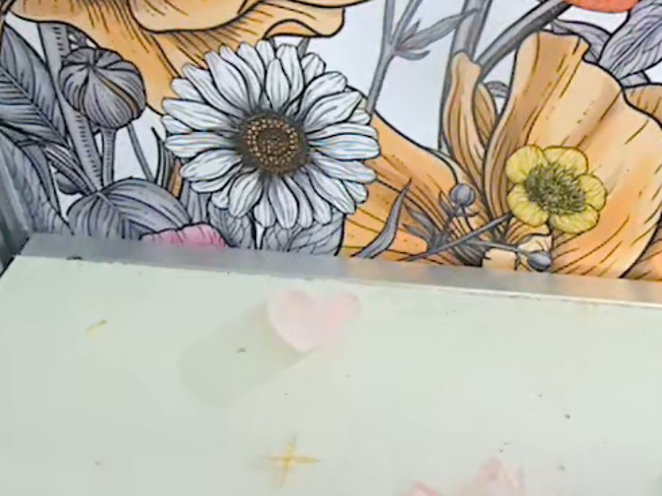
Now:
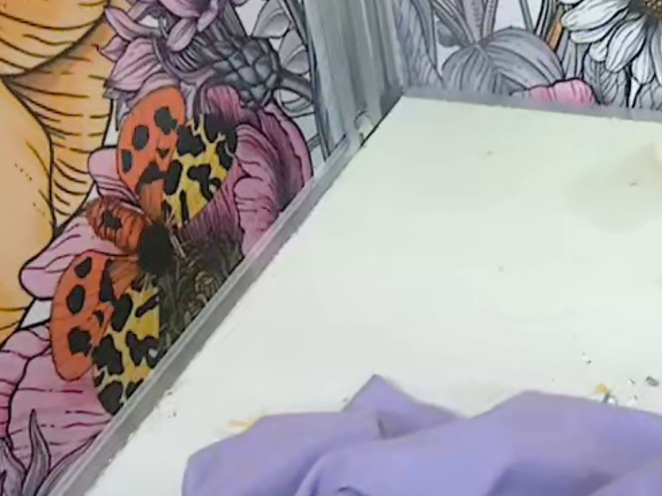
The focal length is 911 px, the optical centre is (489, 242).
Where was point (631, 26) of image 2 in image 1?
[247, 178]
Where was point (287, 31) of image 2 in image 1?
out of view
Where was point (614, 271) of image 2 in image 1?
[210, 455]
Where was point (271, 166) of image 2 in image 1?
out of view
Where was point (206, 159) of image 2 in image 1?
out of view
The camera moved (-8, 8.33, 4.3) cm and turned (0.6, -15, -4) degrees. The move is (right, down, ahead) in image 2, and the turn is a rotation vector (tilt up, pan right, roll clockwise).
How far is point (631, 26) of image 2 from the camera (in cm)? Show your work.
In image 1: (247, 178)
Lens distortion: small, but non-square pixels can throw off triangulation
Estimated depth ≈ 53.4 cm
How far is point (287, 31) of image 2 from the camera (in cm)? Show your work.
In image 1: out of view, so can't triangulate
Estimated depth ≈ 53.9 cm
